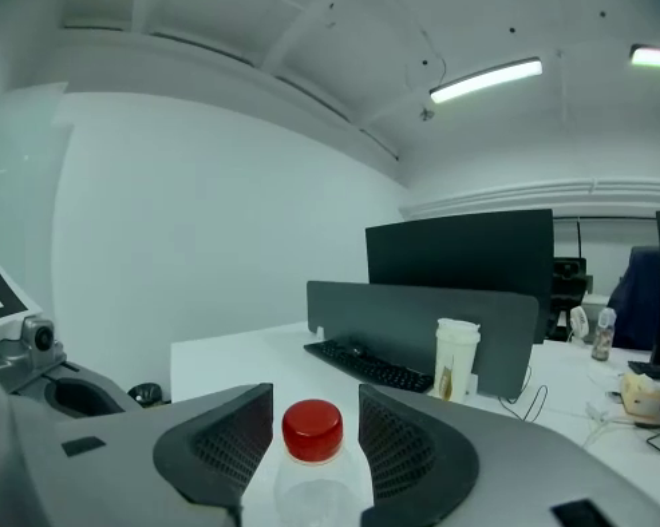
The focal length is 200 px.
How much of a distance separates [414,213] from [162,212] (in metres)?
3.248

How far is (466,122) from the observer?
251.9 centimetres

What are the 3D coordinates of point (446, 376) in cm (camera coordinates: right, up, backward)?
(23.2, -21.7, -33.3)

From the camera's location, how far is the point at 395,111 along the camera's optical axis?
2.646 metres

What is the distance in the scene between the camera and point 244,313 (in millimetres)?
1516

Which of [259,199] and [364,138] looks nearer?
[259,199]

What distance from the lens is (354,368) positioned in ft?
1.750

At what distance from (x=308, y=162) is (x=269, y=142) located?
45.3 cm

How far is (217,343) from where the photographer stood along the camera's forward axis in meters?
0.747

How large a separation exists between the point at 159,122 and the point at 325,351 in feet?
6.430

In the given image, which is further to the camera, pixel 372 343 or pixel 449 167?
pixel 449 167

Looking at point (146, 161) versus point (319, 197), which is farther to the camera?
point (319, 197)

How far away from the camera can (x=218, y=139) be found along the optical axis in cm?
142.9

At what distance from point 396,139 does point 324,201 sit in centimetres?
225.3

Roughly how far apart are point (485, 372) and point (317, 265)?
174.1 centimetres

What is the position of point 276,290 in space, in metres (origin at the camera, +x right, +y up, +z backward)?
(-0.466, -0.236, -1.712)

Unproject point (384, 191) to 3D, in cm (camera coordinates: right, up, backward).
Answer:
(81.5, 107.1, -292.8)

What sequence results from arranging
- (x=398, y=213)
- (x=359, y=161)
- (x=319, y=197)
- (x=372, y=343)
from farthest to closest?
1. (x=398, y=213)
2. (x=359, y=161)
3. (x=319, y=197)
4. (x=372, y=343)

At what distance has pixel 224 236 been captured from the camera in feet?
4.742

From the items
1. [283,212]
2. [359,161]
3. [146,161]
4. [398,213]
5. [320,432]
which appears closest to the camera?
[320,432]

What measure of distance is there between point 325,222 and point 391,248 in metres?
1.471

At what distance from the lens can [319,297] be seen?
84.4 centimetres

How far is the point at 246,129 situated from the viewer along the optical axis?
1600 mm
